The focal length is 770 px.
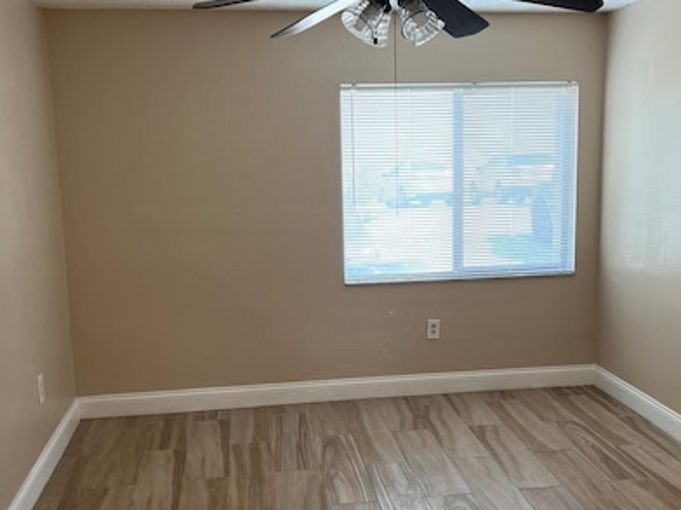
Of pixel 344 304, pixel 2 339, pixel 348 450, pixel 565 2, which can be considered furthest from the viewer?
pixel 344 304

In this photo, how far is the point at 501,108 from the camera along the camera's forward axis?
447 cm

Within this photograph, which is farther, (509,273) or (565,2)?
(509,273)

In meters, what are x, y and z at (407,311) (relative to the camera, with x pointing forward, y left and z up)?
(4.58, -0.40, -0.34)

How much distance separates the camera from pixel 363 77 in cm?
434

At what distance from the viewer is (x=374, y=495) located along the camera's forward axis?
3.30 metres

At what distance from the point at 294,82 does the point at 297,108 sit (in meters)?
0.14

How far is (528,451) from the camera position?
146 inches

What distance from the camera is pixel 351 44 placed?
431cm

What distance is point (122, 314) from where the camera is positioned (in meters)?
4.37

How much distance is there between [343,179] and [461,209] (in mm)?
724

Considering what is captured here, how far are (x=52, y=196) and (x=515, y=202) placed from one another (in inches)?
101

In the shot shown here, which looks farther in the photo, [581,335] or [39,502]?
[581,335]

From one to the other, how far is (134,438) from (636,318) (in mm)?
2810

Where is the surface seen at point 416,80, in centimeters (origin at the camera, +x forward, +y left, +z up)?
(439, -43, 99)

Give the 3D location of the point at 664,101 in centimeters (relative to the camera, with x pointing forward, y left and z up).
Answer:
(386, -165, 78)

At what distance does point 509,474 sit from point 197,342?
194 cm

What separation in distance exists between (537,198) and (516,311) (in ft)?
2.29

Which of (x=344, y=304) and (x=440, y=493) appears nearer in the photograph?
(x=440, y=493)

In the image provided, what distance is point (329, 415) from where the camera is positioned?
14.2ft

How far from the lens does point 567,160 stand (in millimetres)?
4567

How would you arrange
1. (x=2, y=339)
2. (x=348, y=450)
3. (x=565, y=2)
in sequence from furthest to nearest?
1. (x=348, y=450)
2. (x=2, y=339)
3. (x=565, y=2)

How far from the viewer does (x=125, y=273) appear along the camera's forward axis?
14.3 ft
